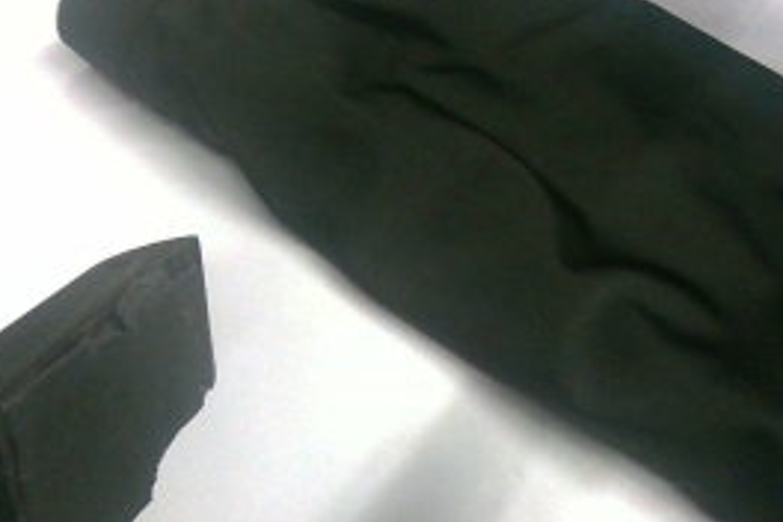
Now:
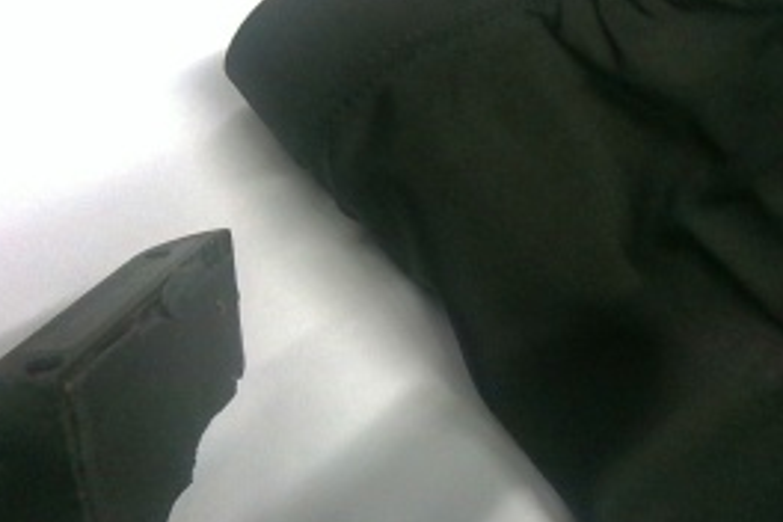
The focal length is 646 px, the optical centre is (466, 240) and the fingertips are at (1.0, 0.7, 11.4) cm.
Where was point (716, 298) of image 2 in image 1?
[429, 121]
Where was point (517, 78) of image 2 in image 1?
[258, 1]
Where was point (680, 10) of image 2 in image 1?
out of view
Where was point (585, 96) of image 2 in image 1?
[313, 8]
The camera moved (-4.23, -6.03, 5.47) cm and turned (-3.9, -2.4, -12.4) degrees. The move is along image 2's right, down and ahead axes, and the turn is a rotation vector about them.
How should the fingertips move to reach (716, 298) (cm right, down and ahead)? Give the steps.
Same point in image 1: (429, 121)
Lens distortion: small
With the camera's turn undone = (429, 121) rotated by (3.9, 2.4, 12.4) degrees = (487, 73)
Disparity in x = 487 − 716 = -229 px
Pixels from centre = 487 − 466 = 21 px
Depth = (focal length × move right − pixels from centre × move ahead) / disparity = (646 × (-4.23) − 21 × 5.47) / (-229) = (-2732.58 − 114.87) / (-229) = -2847.45 / (-229) = 12.4 cm
Right of the camera = (x − centre x) × depth / focal length = (716 − 466) × 12.4 / 646 = 4.8 cm
Down from the camera = (y − centre y) × depth / focal length = (298 − 240) × 12.4 / 646 = 1.1 cm
Offset = (right, down, depth) − fingertips = (4.8, 1.1, 12.4) − (1.0, 0.7, 11.4) = (3.8, 0.4, 1.0) cm
Between the fingers? maybe
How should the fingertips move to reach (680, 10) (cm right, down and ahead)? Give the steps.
Same point in image 1: out of view, so can't triangulate
Estimated depth ≈ 17.3 cm
Right of the camera = (x − centre x) × depth / focal length = (680 − 466) × 17.3 / 646 = 5.7 cm
Down from the camera = (y − centre y) × depth / focal length = (10 − 240) × 17.3 / 646 = -6.2 cm
Offset = (right, down, depth) − fingertips = (5.7, -6.2, 17.3) − (1.0, 0.7, 11.4) = (4.7, -6.9, 5.9) cm
Between the fingers? no
